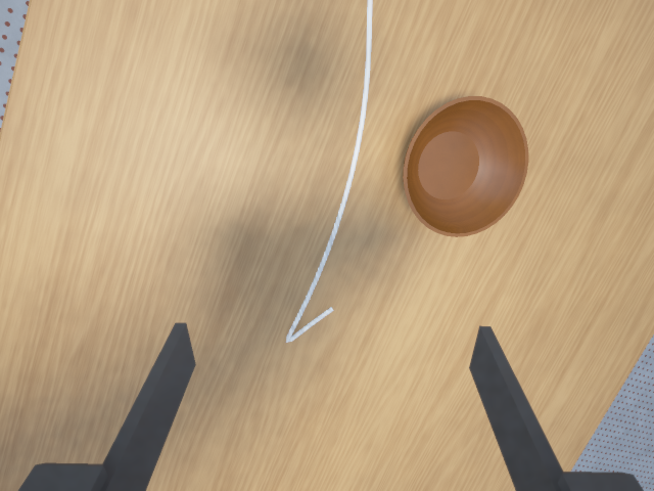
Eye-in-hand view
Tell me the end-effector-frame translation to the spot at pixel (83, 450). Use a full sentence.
The three-part move needed to put the fingertips on the spot at pixel (83, 450) is 21.5 cm left, 24.1 cm down and 11.7 cm forward.
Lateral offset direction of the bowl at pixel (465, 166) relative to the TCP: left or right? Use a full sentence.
The bowl is positioned to the gripper's right.
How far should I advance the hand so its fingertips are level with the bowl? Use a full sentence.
The along-axis distance from the fingertips to the bowl works out to 24.8 cm.
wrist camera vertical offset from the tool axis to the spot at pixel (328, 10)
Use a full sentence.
According to the wrist camera, the spot at pixel (328, 10) sits relative to the claw's center line at 8.8 cm up.
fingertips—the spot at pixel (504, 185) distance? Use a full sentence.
The straight-line distance between the gripper tips and the spot at pixel (504, 185) is 28.1 cm.
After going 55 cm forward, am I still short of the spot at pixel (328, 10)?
no
